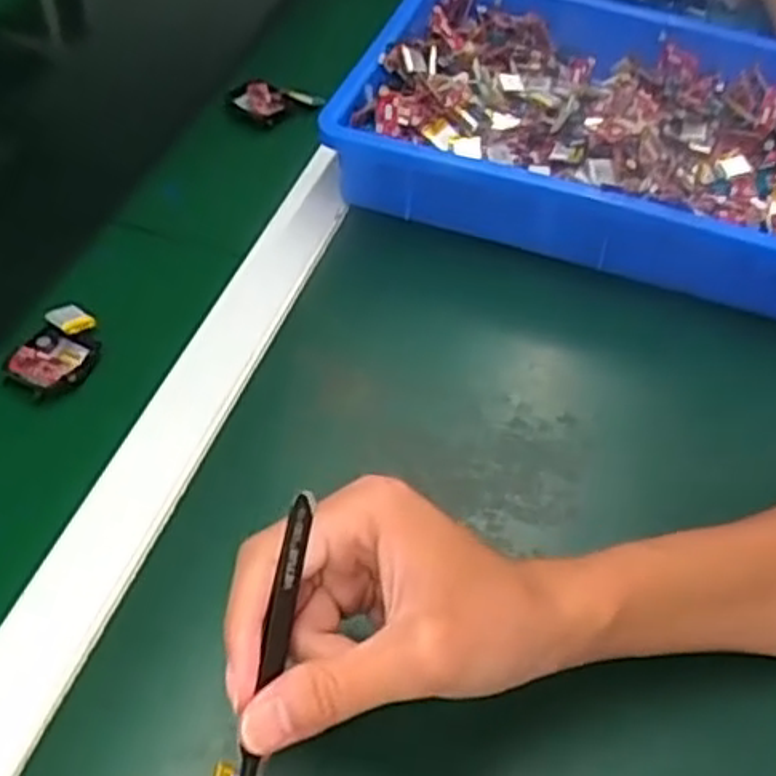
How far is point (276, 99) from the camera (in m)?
0.676
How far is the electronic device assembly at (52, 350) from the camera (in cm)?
50.6
